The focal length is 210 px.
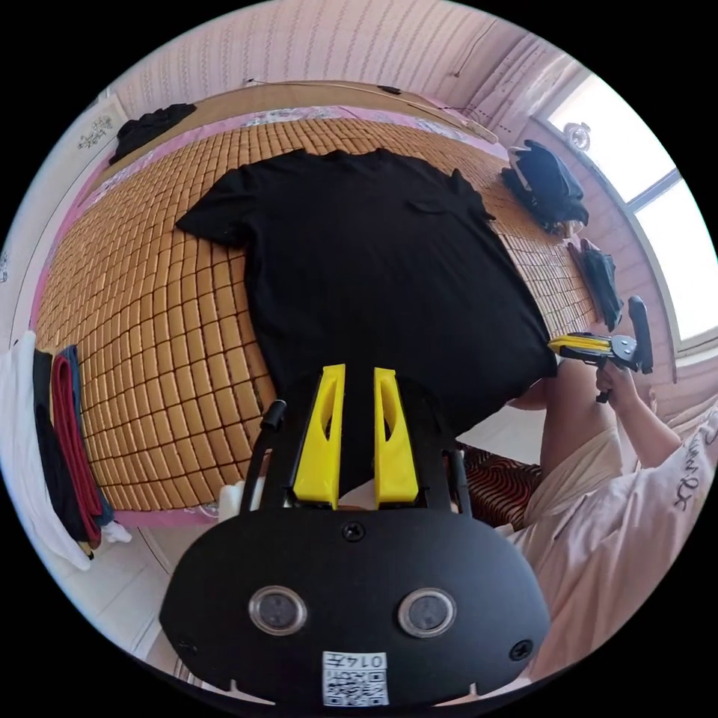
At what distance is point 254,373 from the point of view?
0.746 ft

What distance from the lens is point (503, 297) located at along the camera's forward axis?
326 millimetres

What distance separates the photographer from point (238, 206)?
9.94 inches

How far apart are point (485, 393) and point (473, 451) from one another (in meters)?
0.314

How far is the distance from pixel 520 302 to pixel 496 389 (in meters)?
0.191

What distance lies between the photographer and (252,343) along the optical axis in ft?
0.764

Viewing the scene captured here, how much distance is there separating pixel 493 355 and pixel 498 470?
0.280 meters

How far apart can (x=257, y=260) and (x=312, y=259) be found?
7.5cm

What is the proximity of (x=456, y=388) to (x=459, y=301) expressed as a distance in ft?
0.448

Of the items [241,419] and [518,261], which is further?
[518,261]

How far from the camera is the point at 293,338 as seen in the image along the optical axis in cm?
24.2

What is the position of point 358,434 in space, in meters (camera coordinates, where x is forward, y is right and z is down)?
(0.241, -0.005, 0.080)

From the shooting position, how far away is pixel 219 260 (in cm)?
23.7

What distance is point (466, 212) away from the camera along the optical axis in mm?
357

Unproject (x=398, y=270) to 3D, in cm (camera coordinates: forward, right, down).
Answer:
(28.8, 5.3, -14.2)

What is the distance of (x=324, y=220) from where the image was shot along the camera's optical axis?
27.9 cm

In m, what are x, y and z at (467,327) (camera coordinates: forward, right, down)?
(0.296, 0.162, -0.059)

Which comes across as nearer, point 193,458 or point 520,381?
point 193,458

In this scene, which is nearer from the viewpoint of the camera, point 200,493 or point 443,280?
point 200,493

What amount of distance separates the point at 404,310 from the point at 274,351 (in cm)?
17.6

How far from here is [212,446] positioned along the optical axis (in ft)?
0.666
